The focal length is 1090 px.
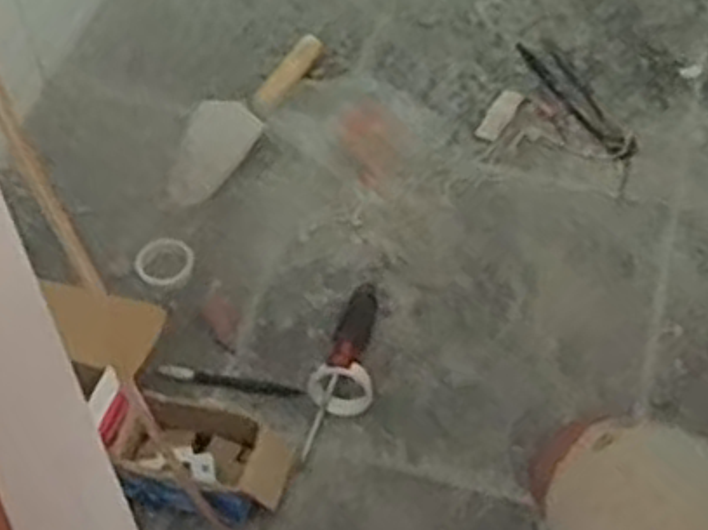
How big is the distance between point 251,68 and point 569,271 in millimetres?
483

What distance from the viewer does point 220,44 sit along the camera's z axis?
1392mm

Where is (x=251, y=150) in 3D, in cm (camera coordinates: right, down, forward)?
(-11.8, -13.1, 124.8)

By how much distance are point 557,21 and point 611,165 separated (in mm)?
250

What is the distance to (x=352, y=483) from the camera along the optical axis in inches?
39.39

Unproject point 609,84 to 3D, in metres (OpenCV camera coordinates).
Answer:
(0.297, -0.211, 1.315)

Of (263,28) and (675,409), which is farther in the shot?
(263,28)

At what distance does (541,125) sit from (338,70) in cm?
25.7

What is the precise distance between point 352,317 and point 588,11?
1.841ft

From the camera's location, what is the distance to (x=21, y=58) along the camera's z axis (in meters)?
1.299

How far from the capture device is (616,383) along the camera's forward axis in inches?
42.17

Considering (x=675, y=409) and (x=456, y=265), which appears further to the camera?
(x=456, y=265)

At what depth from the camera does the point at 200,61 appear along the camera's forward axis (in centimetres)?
136.9

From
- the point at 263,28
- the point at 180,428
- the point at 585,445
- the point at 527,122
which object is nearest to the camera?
the point at 585,445

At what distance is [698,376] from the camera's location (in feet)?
3.490

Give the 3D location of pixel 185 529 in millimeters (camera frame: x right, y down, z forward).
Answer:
(-152, 238, 966)

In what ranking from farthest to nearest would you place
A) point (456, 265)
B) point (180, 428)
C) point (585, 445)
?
point (456, 265) > point (180, 428) > point (585, 445)

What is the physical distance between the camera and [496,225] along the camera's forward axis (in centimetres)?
119.0

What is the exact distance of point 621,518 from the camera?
2.229ft

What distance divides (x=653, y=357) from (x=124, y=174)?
61.7 cm

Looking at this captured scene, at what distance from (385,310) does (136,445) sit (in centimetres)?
29.3

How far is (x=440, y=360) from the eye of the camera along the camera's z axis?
3.553 ft
